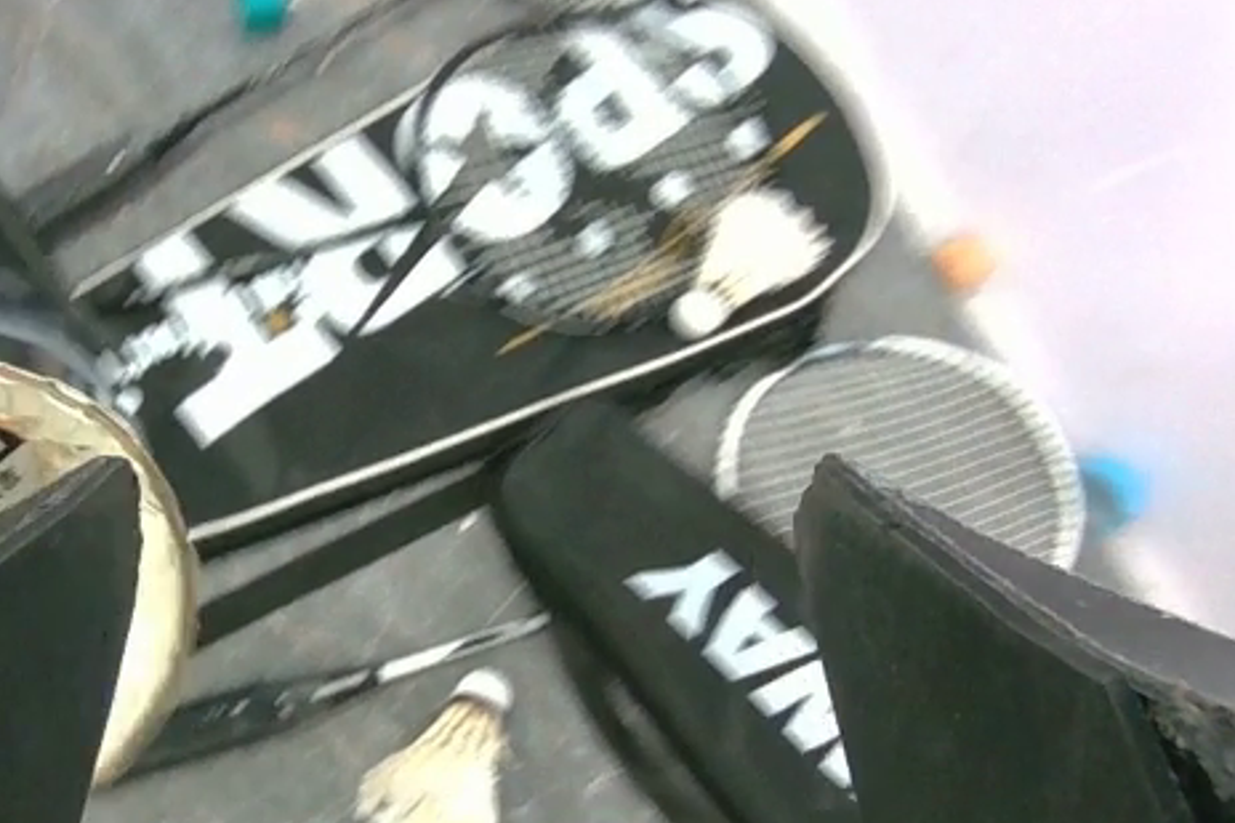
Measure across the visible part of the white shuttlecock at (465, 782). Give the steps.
Real span ≈ 4.9 cm
Opposite edges: (418, 735), (497, 814)
Apparent span = √((497 - 418)² + (814 - 735)²) = 112 px
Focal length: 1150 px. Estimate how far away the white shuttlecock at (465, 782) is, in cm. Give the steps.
Distance = focal length × real span / apparent span = 1150 × 4.9 / 112 = 50.3 cm
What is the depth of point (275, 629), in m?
0.552
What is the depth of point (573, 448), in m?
0.603
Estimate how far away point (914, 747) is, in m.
0.110
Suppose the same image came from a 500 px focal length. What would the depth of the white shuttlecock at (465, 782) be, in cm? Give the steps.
Distance = focal length × real span / apparent span = 500 × 4.9 / 112 = 21.9 cm
